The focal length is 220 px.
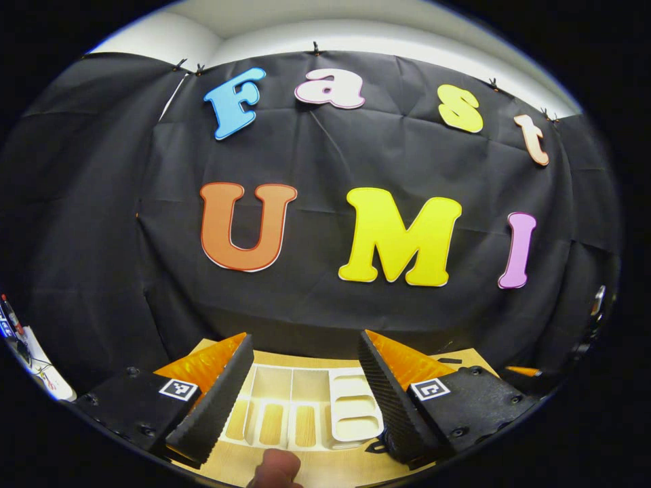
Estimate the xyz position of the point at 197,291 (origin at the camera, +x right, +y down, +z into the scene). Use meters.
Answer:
(-0.425, 0.183, 0.613)

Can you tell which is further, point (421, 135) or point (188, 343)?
point (188, 343)

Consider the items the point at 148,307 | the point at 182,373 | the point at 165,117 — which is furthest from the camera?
the point at 148,307

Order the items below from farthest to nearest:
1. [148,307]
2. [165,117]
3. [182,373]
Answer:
[148,307], [165,117], [182,373]

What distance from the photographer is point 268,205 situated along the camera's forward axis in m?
0.571

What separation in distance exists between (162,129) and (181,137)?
109mm

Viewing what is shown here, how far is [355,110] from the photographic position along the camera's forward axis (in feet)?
1.624

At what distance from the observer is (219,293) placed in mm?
617

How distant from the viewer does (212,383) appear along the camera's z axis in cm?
6.8

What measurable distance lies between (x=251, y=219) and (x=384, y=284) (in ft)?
1.446

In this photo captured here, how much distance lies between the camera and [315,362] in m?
0.622

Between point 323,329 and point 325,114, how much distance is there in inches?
29.27

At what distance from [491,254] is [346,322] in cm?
55.3

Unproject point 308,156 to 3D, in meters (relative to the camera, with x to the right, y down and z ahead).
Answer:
(-0.043, -0.273, 0.543)

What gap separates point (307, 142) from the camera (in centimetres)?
53.4

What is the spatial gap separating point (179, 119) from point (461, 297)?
1.200m

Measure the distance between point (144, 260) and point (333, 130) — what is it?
79.8cm

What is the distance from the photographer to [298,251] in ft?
1.942

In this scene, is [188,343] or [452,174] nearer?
[452,174]

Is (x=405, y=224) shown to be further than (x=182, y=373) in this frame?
Yes

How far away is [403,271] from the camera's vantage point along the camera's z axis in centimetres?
59.0

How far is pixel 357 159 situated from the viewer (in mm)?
528

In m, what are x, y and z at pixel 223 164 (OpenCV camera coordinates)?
(-0.299, -0.274, 0.550)
